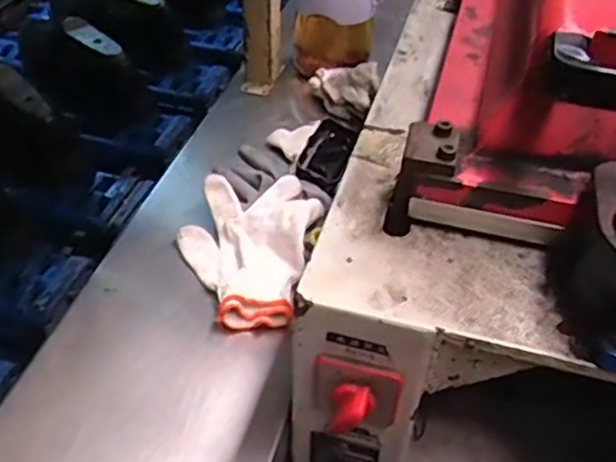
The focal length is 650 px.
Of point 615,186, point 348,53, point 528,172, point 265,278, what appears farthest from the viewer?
point 348,53

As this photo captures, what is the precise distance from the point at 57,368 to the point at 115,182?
11.59 inches

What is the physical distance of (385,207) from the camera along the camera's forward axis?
19.22 inches

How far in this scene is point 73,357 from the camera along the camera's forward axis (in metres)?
0.57

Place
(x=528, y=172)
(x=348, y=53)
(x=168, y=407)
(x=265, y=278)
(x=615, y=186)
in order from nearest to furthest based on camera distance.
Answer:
(x=615, y=186), (x=528, y=172), (x=168, y=407), (x=265, y=278), (x=348, y=53)

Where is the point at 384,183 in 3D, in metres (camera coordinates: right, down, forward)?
(0.060, -0.037, 0.515)

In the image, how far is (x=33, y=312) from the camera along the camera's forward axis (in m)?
0.64

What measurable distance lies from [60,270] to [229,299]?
0.21 meters

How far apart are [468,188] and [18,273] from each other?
47.9 centimetres

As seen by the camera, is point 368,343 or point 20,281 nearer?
point 368,343

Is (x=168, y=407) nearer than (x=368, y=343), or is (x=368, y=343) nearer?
(x=368, y=343)

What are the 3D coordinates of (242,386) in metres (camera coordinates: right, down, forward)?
(-0.056, 0.133, 0.556)

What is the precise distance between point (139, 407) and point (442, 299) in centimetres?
27.4

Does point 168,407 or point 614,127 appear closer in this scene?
point 614,127

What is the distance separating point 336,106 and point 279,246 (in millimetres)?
278

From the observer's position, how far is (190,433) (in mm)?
524

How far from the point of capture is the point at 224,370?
0.56 metres

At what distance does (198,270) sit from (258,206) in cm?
10.0

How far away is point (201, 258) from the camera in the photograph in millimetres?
652

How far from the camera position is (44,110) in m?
0.75

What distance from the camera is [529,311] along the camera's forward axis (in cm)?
41.9

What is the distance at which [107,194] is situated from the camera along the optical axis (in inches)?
30.64

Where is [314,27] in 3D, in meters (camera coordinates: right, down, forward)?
(0.009, -0.278, 0.900)
